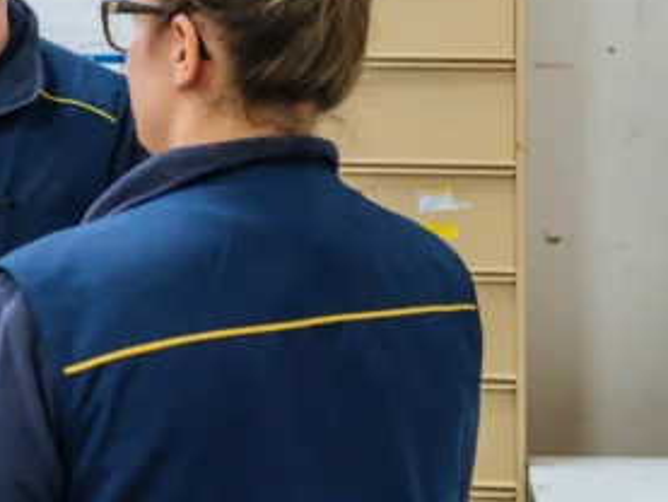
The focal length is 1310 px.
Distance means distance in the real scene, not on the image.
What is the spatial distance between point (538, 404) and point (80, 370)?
3.04 m

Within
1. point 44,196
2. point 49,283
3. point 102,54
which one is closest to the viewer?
point 49,283

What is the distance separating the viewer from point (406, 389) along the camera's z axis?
1037mm

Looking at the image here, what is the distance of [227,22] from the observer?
105 cm

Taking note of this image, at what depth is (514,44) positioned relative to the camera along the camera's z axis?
3.36 m

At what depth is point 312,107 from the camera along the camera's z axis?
1.11m

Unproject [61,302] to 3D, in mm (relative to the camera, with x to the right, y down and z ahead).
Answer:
(-195, 37, 928)

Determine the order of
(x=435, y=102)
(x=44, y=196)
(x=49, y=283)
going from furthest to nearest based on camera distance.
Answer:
(x=435, y=102) → (x=44, y=196) → (x=49, y=283)

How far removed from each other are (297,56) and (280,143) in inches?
3.0

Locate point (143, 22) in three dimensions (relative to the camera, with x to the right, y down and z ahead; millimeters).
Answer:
(-160, -191, 1083)

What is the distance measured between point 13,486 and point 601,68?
3.08 meters

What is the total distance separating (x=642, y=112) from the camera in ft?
12.3

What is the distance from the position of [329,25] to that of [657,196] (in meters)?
2.84

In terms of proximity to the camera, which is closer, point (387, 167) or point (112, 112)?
point (112, 112)

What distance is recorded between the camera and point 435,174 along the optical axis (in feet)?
11.2

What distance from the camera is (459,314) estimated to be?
1.11 metres

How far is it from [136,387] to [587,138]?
9.84ft

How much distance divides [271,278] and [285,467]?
5.5 inches

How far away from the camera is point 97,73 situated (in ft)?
5.79

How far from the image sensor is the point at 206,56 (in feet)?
3.48

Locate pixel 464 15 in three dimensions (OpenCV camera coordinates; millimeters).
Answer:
(335, -609, 3371)

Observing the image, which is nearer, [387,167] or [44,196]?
[44,196]

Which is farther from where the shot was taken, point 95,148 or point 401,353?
point 95,148
